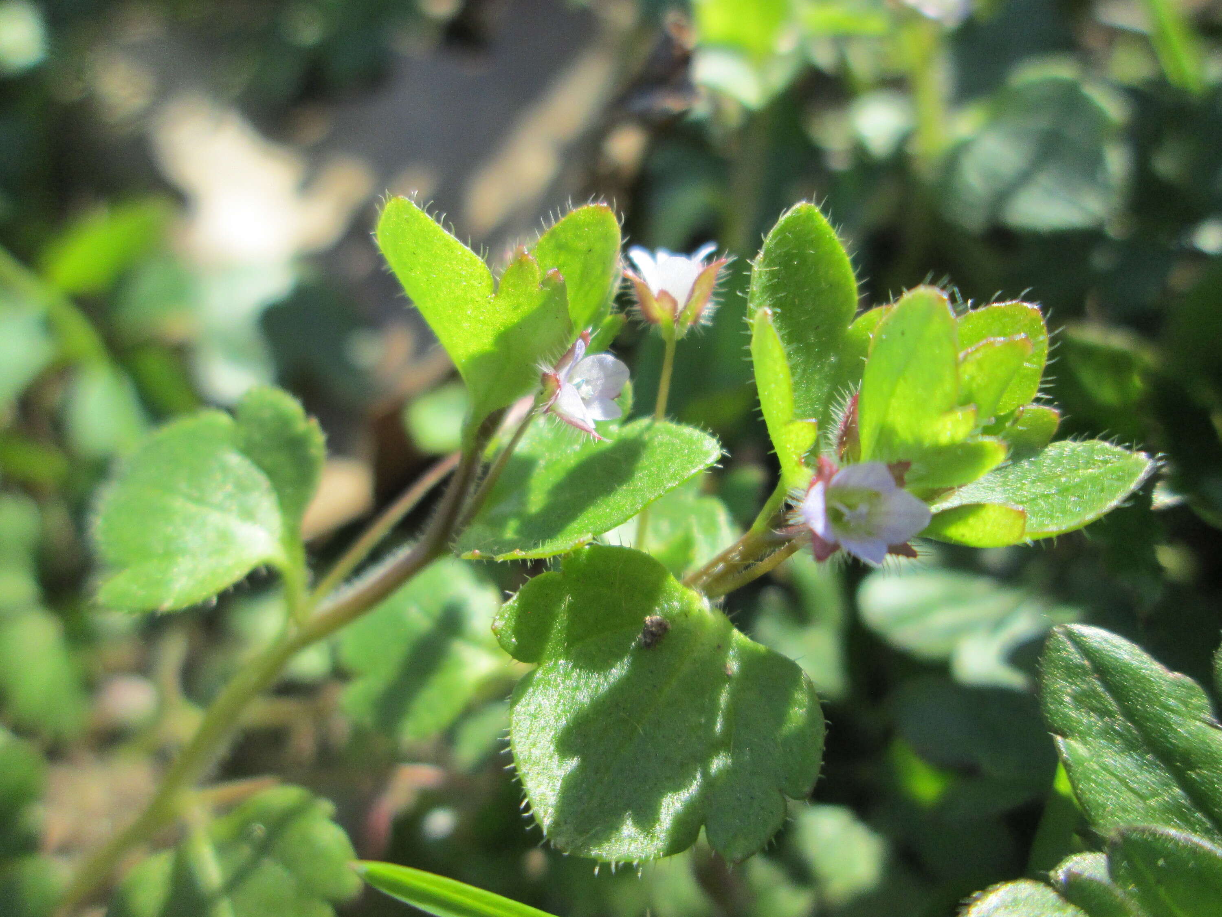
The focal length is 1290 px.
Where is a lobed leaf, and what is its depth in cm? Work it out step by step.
Location: (651, 715)
Endpoints: (515, 598), (779, 825)
Span in pixels = √((779 - 515)² + (825 - 598)²) = 348 px
True span ≈ 1.4 cm
Depth = focal length × true span / span in pixels = 1290 × 1.4 / 348 = 5.2 cm
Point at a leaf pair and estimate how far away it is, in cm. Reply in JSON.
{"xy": [510, 305], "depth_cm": 5.1}
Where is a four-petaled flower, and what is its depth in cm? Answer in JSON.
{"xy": [859, 512], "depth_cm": 4.7}
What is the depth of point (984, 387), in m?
0.049
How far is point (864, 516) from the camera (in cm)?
4.7
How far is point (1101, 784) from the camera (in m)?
0.052
